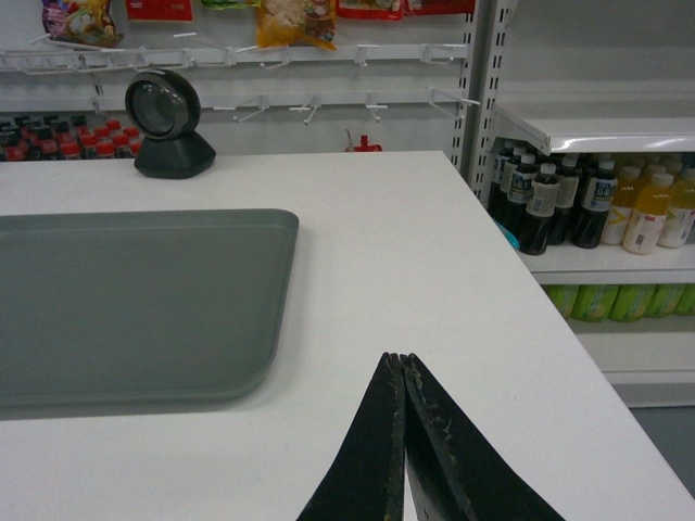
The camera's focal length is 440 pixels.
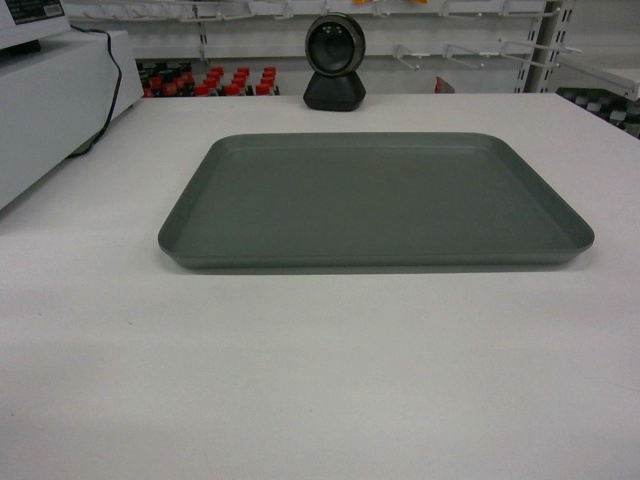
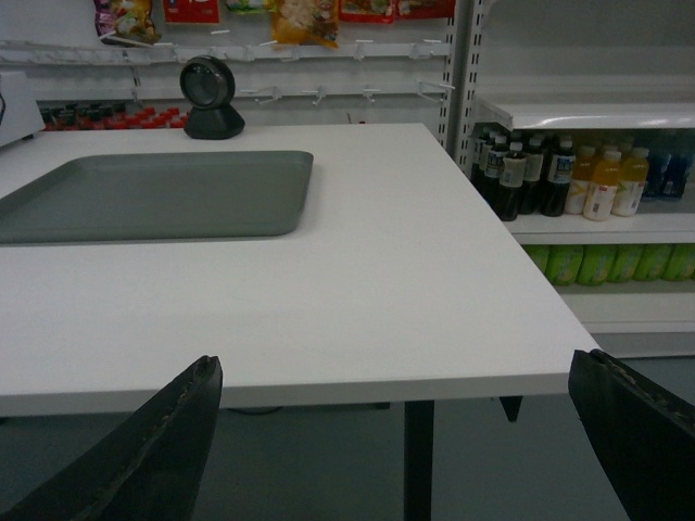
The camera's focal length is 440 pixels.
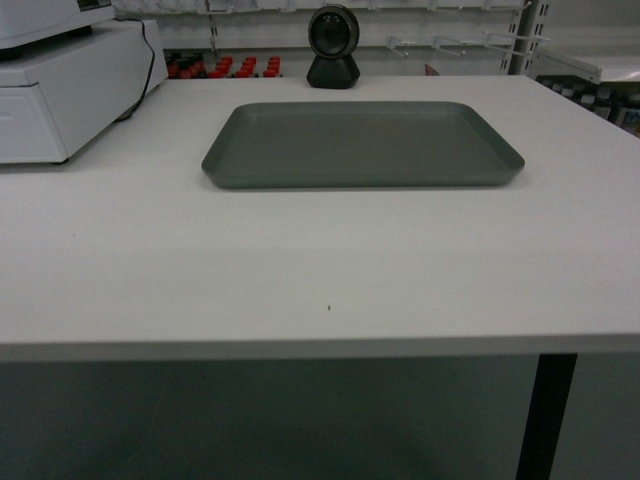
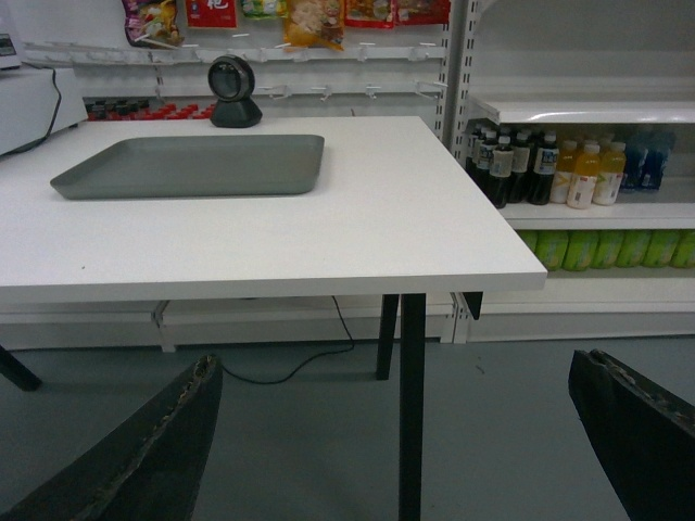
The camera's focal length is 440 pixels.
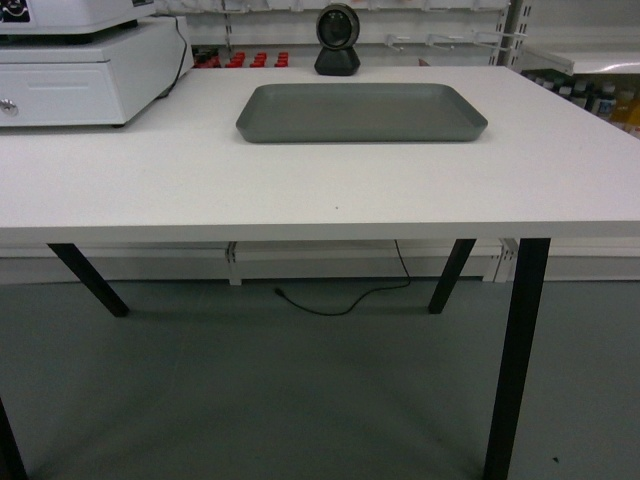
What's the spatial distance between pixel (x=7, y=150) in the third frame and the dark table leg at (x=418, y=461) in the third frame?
roughly 847 mm
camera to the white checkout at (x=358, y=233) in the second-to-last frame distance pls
roughly 466 mm
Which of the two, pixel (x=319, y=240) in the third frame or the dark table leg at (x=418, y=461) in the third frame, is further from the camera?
the dark table leg at (x=418, y=461) in the third frame
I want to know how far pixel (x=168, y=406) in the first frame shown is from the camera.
roughly 260 mm
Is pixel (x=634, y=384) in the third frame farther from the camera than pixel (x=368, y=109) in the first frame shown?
no
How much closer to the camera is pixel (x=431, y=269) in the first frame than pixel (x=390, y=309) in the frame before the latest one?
638 mm
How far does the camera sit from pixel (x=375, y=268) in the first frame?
roughly 398 mm
